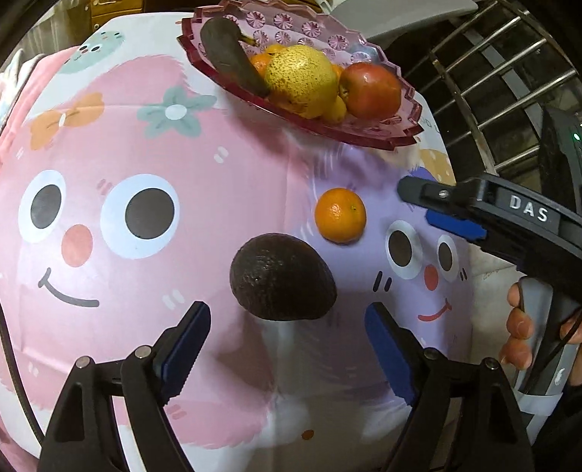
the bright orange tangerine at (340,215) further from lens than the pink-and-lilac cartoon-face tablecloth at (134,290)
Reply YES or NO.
YES.
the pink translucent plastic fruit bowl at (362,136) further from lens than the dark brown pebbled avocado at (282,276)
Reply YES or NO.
YES.
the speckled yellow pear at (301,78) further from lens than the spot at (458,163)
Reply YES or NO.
NO.
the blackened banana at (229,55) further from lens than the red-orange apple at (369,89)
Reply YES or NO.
NO.
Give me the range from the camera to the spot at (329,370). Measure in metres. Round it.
0.18
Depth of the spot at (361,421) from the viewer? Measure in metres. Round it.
0.18
